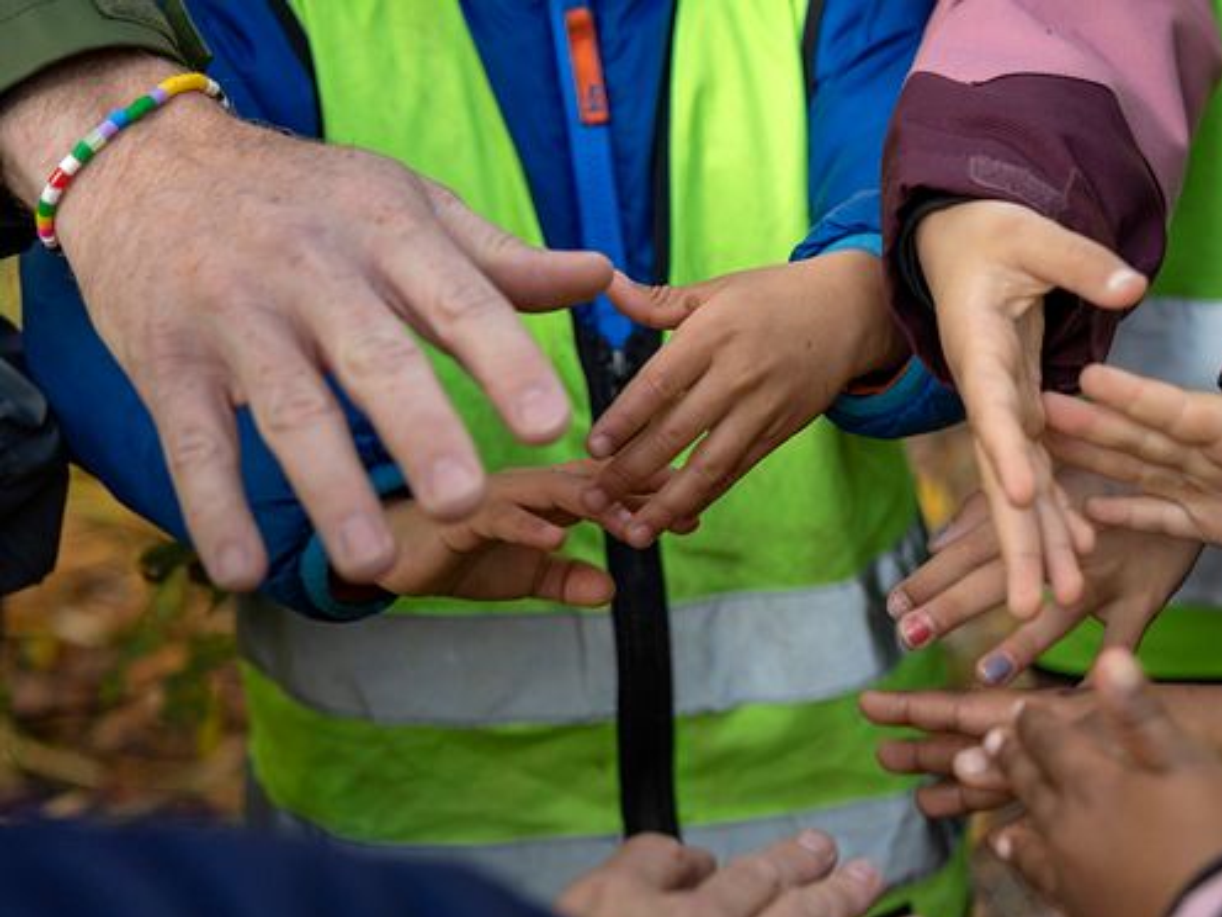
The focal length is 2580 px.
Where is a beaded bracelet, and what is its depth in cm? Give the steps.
Position in the image: (109, 134)
Opposite edges: (33, 213), (203, 75)
Size in pixels = sqrt((203 - 33)^2 + (213 - 75)^2) = 219 px
Real size: about 6.9 cm
Depth = focal length * real size / size in pixels = 2580 * 6.9 / 219 = 81.3 cm
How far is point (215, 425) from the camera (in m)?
0.746
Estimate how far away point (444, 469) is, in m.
0.711
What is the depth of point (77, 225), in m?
0.810
